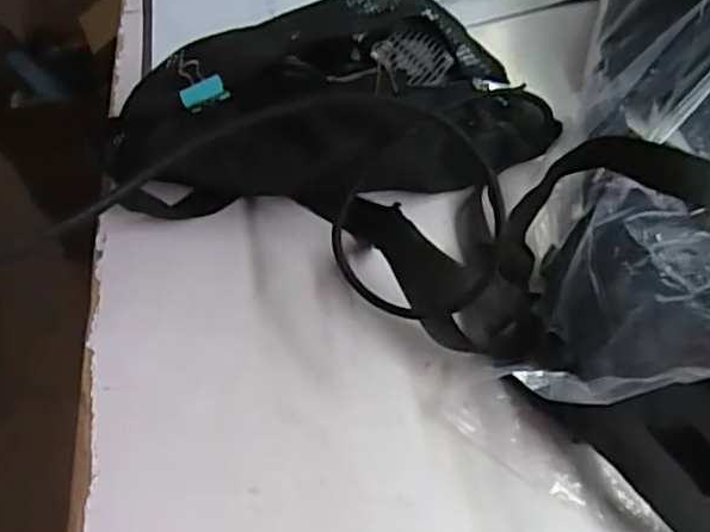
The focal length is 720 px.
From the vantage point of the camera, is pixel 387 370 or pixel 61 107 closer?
pixel 387 370

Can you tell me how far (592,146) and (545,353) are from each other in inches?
4.84

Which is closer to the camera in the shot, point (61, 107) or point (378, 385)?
point (378, 385)

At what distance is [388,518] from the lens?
1.243 ft

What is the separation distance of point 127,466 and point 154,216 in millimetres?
155

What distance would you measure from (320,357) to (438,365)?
6.7cm

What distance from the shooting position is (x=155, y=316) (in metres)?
0.427

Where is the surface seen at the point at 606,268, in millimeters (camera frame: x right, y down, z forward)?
(128, 0, 375)

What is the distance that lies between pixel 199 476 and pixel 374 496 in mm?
91

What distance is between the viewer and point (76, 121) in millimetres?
915

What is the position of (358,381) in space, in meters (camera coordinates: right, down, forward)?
(0.001, 0.064, 0.413)

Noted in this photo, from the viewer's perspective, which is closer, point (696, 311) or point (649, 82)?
point (696, 311)

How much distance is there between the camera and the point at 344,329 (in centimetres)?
42.7

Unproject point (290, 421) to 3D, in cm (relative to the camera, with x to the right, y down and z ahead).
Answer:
(-3.6, 8.4, 40.2)

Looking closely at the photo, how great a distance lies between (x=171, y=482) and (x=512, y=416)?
18.5cm

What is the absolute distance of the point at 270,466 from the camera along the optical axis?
38.7 centimetres

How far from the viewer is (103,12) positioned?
3.609ft

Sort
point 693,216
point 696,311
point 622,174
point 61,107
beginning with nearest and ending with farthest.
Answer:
point 696,311
point 693,216
point 622,174
point 61,107

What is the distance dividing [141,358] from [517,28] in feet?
1.297

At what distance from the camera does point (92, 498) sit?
37.2 centimetres

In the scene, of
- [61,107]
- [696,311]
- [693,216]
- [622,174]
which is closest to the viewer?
[696,311]

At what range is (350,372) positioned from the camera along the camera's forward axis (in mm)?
416

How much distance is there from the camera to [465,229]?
0.466 m
